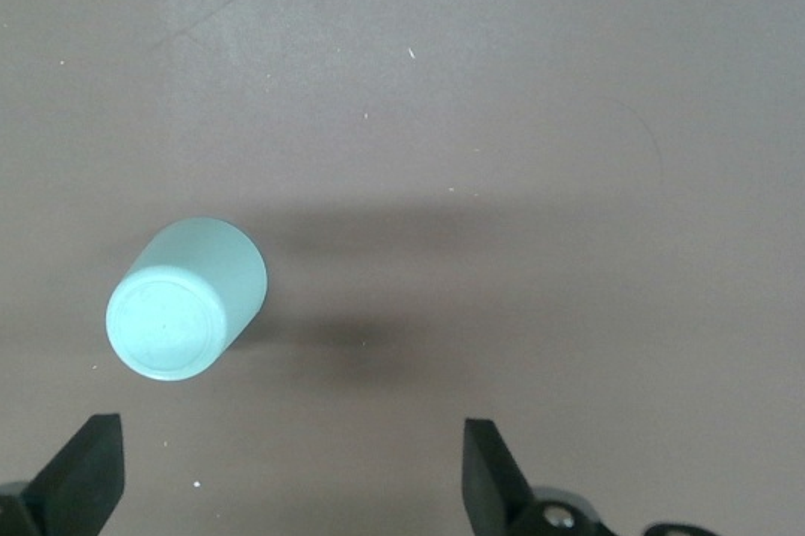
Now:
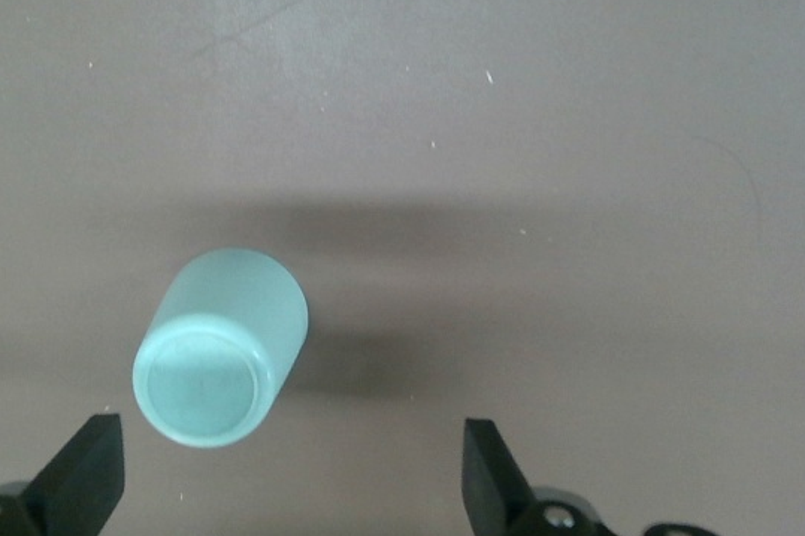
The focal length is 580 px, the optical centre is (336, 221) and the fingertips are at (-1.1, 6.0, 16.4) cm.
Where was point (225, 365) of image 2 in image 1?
[184, 308]
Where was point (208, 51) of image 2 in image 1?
[163, 45]
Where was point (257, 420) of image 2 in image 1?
[212, 357]
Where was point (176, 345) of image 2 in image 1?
[142, 291]
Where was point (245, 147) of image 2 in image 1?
[202, 128]
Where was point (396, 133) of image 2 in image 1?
[333, 108]
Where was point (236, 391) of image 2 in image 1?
[193, 331]
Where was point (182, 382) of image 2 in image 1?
[147, 323]
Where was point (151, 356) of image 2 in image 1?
[120, 300]
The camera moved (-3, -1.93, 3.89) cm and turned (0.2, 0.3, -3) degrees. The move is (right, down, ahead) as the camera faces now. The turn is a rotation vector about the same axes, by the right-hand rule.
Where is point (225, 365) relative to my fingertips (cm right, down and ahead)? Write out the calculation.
Match in image 1: (184, 308)
Lens distortion: small
With the camera's turn undone = (184, 308) rotated by (-0.2, -0.3, 3) degrees = (176, 302)
Disparity in y = 302 − 365 = -63 px
Pixels from centre = 302 − 221 = 81 px
Depth = (focal length × move down − pixels from centre × move ahead) ÷ disparity = (580 × (-1.93) − 81 × 3.89) ÷ (-63) = (-1119.4 − 315.09) ÷ (-63) = -1434.49 ÷ (-63) = 22.8 cm
Right of the camera = (x − centre x) × depth ÷ focal length = (225 − 336) × 22.8 ÷ 580 = -4.4 cm
Down from the camera = (y − centre y) × depth ÷ focal length = (365 − 221) × 22.8 ÷ 580 = 5.7 cm
Offset = (right, down, depth) − fingertips = (-4.4, 5.7, 22.8) − (-1.1, 6.0, 16.4) = (-3.3, -0.3, 6.4) cm
Between the fingers? no
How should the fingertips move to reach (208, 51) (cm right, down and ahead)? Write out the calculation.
Match in image 1: (163, 45)
Lens distortion: small
With the camera's turn undone = (163, 45) rotated by (-0.2, -0.3, 3) degrees = (169, 38)
Disparity in x = 169 − 208 = -39 px
Pixels from centre = 169 − 336 = -167 px
Depth = (focal length × move right − pixels from centre × move ahead) ÷ disparity = (580 × (-3) − (-167) × 3.89) ÷ (-39) = (-1740 − (-649.63)) ÷ (-39) = -1090.37 ÷ (-39) = 28.0 cm
Right of the camera = (x − centre x) × depth ÷ focal length = (208 − 336) × 28.0 ÷ 580 = -6.2 cm
Down from the camera = (y − centre y) × depth ÷ focal length = (51 − 221) × 28.0 ÷ 580 = -8.2 cm
Offset = (right, down, depth) − fingertips = (-6.2, -8.2, 28.0) − (-1.1, 6.0, 16.4) = (-5.1, -14.2, 11.6) cm
Between the fingers? no
